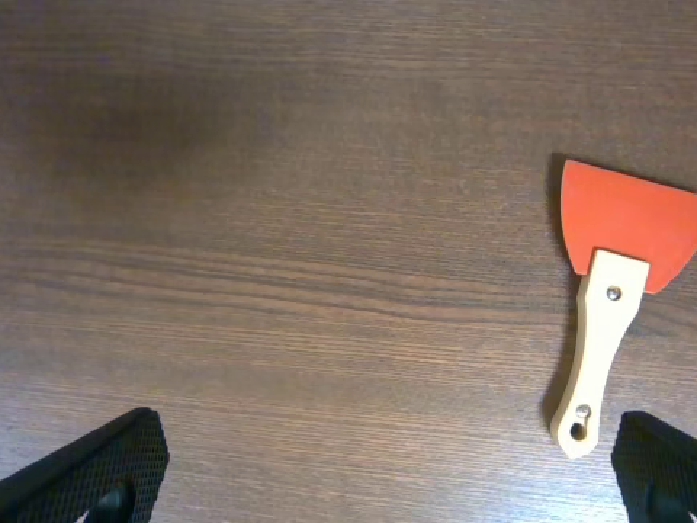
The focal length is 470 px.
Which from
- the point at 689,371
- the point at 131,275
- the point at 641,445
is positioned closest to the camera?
the point at 641,445

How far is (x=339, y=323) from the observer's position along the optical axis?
0.318 m

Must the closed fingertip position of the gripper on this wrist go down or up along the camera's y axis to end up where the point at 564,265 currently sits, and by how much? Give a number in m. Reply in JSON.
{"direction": "up", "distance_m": 0.032}

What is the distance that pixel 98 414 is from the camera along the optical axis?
13.07 inches

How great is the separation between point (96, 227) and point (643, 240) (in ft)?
1.224

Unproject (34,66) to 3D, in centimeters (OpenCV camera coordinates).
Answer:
(-23.6, -14.8, 37.2)

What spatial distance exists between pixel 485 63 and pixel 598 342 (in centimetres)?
20.6

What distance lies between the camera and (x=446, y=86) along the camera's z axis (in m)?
0.330

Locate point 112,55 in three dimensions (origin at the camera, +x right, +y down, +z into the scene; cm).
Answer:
(-17.6, -15.4, 36.5)

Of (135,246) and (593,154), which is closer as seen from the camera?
(593,154)

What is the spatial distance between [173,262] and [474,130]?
229 mm

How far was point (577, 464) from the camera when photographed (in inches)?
11.36

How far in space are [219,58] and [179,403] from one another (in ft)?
0.811

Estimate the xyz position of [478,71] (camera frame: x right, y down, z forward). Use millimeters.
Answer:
(93, -135, 328)

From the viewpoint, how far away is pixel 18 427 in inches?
13.30

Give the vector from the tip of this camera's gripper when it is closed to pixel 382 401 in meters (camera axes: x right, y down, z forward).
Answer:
(0.016, 0.057, 0.214)

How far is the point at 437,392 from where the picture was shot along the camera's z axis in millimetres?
305

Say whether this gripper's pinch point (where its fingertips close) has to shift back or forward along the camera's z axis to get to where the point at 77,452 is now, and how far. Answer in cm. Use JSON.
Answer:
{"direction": "back", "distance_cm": 1.9}

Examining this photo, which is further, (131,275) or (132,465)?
(131,275)

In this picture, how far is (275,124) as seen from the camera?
1.123 feet

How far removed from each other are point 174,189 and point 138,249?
1.93 inches

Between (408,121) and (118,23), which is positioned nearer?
(408,121)

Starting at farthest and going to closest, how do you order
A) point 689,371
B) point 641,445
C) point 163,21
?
point 163,21, point 689,371, point 641,445

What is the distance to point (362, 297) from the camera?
1.045ft

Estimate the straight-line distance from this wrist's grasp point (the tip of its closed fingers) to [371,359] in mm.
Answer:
220

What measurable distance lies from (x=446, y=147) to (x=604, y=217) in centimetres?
11.4

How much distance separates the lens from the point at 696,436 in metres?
0.281
